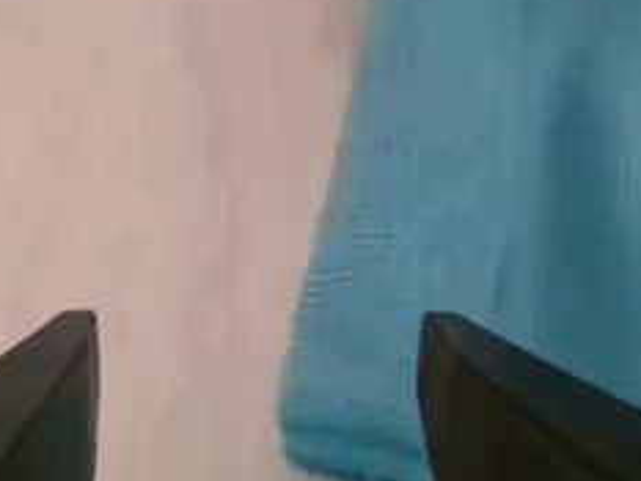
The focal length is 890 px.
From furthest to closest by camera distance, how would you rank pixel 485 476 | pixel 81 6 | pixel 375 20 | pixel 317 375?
1. pixel 81 6
2. pixel 375 20
3. pixel 317 375
4. pixel 485 476

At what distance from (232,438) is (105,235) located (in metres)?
0.057

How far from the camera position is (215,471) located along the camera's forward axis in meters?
0.181

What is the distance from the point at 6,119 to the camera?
22.2 cm

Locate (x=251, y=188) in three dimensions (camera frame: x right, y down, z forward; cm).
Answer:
(-1.7, -1.2, 20.8)

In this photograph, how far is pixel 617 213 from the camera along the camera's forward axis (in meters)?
0.197

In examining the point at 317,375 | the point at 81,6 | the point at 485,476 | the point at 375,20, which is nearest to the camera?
the point at 485,476

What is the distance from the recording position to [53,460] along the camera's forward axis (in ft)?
0.255

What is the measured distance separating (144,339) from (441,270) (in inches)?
2.67

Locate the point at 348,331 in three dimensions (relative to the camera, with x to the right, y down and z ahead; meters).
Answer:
(0.004, 0.016, 0.161)

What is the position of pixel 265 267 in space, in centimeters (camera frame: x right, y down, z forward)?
(-1.3, 0.6, 20.0)

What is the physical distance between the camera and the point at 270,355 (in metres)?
0.191

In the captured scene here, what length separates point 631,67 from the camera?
0.697 feet

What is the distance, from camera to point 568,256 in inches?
7.67

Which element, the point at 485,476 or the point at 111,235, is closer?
the point at 485,476

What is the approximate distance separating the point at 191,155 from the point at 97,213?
0.087 feet

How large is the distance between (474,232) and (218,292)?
5.8cm

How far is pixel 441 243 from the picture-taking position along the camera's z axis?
0.170m

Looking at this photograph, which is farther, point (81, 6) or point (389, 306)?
point (81, 6)

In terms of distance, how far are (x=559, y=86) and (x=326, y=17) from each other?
0.193 ft

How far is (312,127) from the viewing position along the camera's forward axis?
21.4cm

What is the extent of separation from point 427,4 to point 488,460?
121 mm

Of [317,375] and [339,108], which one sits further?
[339,108]
